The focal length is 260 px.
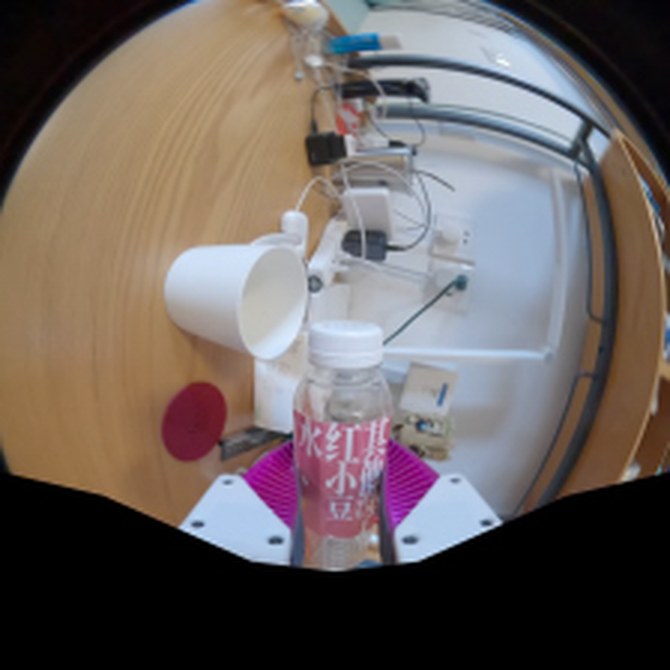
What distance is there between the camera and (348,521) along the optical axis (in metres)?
0.110

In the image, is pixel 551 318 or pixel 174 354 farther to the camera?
pixel 551 318

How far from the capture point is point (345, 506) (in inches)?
4.23

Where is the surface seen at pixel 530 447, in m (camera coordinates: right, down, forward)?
(0.393, 0.228, 0.375)

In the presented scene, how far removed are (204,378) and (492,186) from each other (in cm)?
55.8

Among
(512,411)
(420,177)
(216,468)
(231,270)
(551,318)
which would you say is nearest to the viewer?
(231,270)

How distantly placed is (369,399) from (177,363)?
17.0cm

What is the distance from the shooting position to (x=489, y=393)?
0.409 m

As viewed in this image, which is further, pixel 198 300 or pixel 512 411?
pixel 512 411

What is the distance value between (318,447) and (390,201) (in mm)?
342

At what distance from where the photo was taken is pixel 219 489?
0.086m

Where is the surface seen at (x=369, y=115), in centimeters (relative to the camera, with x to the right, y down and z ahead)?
(6.7, -43.8, 37.9)

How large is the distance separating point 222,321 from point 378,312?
0.364 meters

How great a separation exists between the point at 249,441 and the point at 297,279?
0.739 ft

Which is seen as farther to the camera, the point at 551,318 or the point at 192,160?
the point at 551,318

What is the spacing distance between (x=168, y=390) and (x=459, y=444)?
48.1 centimetres

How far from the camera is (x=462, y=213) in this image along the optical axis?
0.405 m

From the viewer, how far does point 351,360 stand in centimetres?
10.2

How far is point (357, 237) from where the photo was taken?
37.0 cm

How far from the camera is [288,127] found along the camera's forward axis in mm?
233

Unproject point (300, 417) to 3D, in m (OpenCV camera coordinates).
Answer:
(-0.015, 0.035, 0.107)

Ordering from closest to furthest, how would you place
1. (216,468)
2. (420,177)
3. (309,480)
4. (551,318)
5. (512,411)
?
(309,480) → (216,468) → (551,318) → (512,411) → (420,177)

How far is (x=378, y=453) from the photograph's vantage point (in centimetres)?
10.7
